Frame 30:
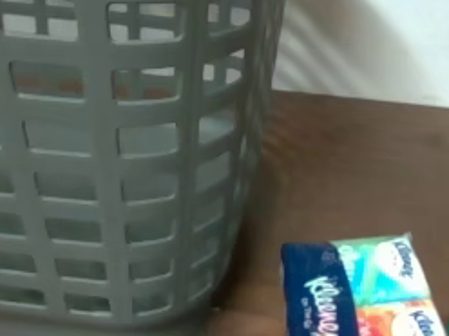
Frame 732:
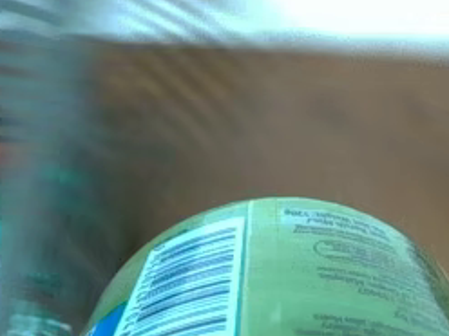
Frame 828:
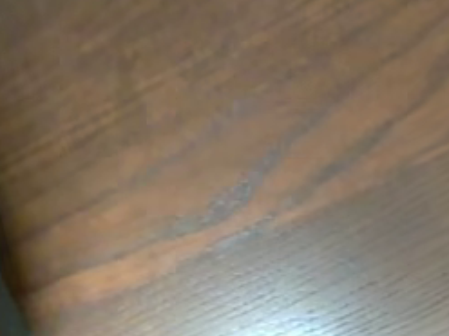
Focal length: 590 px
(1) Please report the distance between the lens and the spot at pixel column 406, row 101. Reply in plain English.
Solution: Judging by eye, the spot at pixel column 406, row 101 is 0.263m from the camera.
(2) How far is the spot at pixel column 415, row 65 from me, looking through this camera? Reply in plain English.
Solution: The camera sees the spot at pixel column 415, row 65 at a depth of 0.261m.
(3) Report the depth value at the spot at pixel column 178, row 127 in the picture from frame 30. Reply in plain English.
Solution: The depth of the spot at pixel column 178, row 127 in the picture from frame 30 is 0.225m.
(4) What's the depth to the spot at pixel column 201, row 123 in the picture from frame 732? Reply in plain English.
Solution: The camera sees the spot at pixel column 201, row 123 in the picture from frame 732 at a depth of 0.537m.
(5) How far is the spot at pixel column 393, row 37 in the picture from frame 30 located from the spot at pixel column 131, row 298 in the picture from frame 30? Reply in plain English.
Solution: distance from the spot at pixel column 393, row 37 in the picture from frame 30 to the spot at pixel column 131, row 298 in the picture from frame 30 is roughly 0.417m
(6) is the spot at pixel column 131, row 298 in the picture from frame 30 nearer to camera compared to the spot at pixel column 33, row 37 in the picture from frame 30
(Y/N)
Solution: N
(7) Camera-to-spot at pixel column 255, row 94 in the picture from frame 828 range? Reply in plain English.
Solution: The spot at pixel column 255, row 94 in the picture from frame 828 lies at roughly 0.278m from the camera.
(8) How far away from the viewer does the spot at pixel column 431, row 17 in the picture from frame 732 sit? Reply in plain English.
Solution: The range from the camera to the spot at pixel column 431, row 17 in the picture from frame 732 is 0.535m.
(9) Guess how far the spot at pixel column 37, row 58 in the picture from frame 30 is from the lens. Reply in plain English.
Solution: Looking through the camera, the spot at pixel column 37, row 58 in the picture from frame 30 is about 0.196m away.
